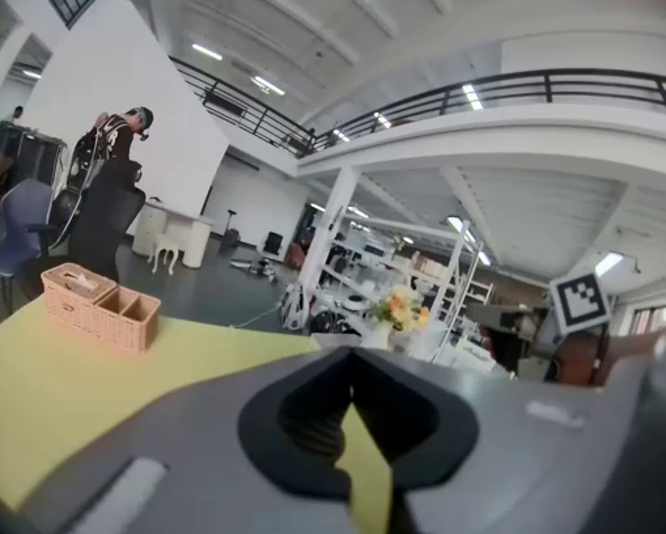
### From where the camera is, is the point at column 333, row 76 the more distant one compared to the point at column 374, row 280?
yep

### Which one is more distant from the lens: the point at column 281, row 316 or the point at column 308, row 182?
the point at column 308, row 182

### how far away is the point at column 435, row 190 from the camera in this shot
3.00 m

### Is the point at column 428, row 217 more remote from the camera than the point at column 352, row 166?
yep

